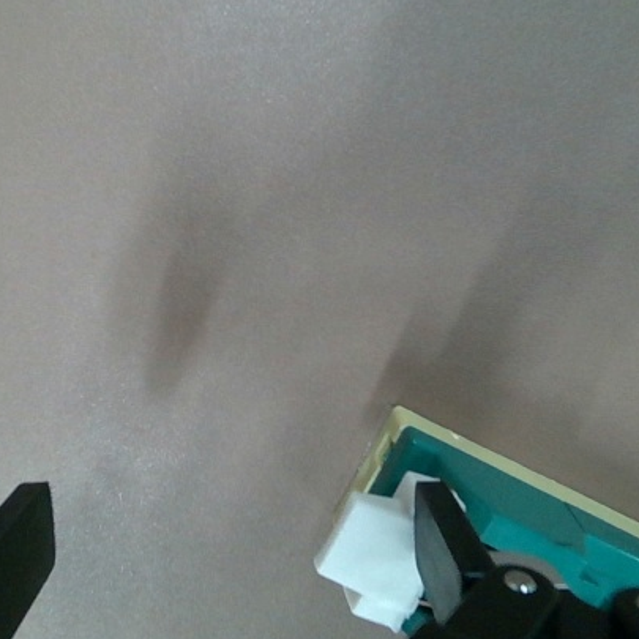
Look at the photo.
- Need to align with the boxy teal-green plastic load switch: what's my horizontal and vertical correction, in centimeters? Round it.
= right by 10, down by 2
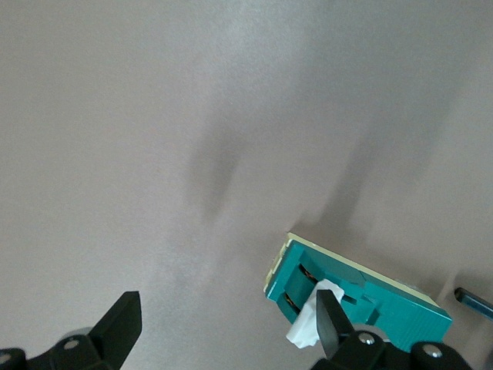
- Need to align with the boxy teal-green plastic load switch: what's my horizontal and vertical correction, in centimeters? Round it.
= right by 9, down by 2
